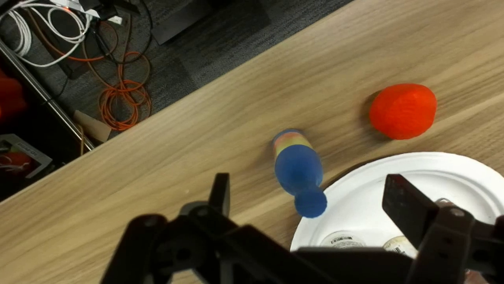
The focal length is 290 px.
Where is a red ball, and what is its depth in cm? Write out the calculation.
Location: (404, 103)
Endpoints: (403, 83), (403, 139)
Span in pixels = 139 - 83 = 56 px
True span ≈ 4.1 cm
Depth = focal length * true span / span in pixels = 290 * 4.1 / 56 = 21.2 cm
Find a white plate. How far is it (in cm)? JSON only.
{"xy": [450, 176], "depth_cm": 24.8}
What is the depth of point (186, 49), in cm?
126.8
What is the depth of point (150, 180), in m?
0.270
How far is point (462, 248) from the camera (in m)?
0.088
